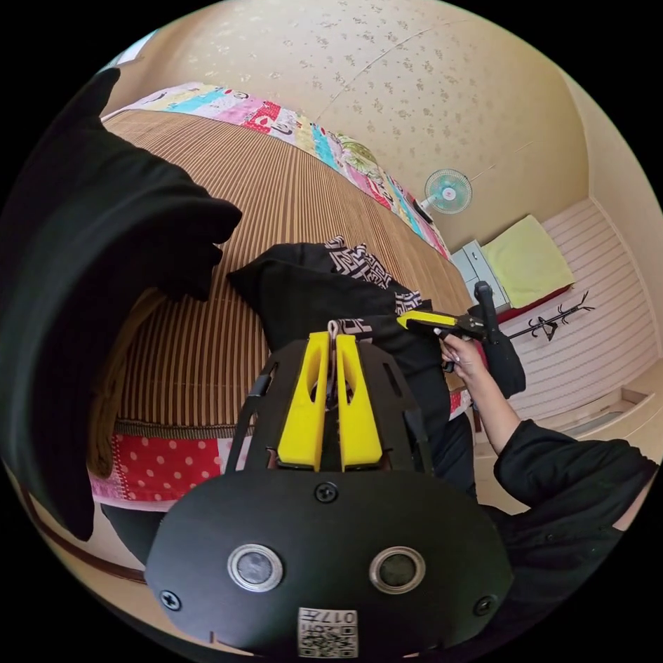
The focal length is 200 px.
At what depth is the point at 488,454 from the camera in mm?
1301

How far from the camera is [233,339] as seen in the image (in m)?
0.227

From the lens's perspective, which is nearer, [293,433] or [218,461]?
[293,433]

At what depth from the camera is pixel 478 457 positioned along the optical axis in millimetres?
1386

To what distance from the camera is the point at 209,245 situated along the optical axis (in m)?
0.175

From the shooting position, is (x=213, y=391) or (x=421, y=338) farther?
(x=421, y=338)

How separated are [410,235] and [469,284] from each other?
67.80 inches

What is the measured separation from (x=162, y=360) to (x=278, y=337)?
0.145 metres

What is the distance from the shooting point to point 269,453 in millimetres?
60

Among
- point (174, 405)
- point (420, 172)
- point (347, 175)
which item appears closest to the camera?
point (174, 405)

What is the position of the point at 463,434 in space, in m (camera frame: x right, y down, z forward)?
(0.471, 0.364, 0.551)

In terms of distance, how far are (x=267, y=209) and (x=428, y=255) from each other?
0.922 meters

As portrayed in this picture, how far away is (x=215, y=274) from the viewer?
0.791ft

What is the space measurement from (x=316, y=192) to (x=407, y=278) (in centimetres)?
41.0

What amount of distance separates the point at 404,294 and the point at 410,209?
116.3cm

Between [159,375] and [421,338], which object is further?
[421,338]

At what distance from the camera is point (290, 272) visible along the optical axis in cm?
29.1

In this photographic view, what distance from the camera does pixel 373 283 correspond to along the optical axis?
45.5 centimetres

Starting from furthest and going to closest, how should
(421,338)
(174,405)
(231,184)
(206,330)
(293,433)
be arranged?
(421,338) > (231,184) > (206,330) > (174,405) > (293,433)

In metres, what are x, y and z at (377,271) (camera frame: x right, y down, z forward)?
(0.119, -0.160, 0.500)

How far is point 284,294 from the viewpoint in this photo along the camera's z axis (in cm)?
27.5

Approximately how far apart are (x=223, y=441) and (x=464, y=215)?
8.682ft

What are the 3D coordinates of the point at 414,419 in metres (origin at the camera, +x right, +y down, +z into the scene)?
(0.033, 0.035, 0.071)
